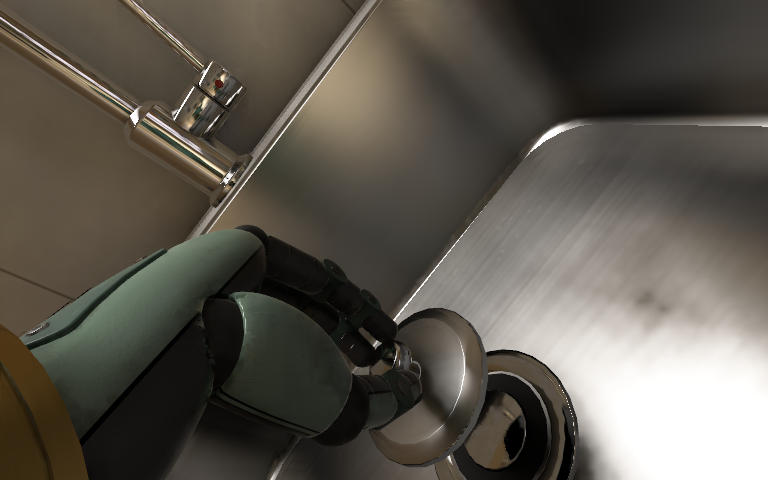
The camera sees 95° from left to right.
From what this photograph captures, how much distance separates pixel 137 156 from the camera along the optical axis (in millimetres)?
335

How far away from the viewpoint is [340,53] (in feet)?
0.844

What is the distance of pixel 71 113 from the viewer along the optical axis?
1.017 ft

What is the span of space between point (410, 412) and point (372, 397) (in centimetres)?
5.5

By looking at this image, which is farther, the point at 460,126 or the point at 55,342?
the point at 460,126

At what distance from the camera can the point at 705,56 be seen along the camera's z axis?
18.2 centimetres

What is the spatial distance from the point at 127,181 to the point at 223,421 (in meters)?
0.240

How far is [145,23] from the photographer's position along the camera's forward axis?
25.1 cm

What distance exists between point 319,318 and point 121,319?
0.099 metres

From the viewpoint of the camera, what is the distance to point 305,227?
283 mm

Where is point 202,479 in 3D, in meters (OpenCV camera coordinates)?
(-0.153, 0.201, 0.298)

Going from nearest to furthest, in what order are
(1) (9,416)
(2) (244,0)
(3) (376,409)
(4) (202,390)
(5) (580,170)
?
(1) (9,416) < (4) (202,390) < (3) (376,409) < (5) (580,170) < (2) (244,0)

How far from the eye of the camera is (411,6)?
0.260 meters

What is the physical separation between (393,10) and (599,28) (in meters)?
0.136

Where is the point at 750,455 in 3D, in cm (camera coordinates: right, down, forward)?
(13.0, 7.6, 12.6)

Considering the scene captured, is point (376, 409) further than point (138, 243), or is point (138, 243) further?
point (138, 243)

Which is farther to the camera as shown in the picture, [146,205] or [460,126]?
[146,205]

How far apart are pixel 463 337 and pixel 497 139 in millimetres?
215

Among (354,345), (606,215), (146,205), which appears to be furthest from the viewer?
(146,205)

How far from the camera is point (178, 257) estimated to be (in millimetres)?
81

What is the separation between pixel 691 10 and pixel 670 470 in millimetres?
205

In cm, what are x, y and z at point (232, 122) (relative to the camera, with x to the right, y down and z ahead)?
(-15.1, -11.7, 35.3)

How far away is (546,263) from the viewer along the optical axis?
0.235 metres
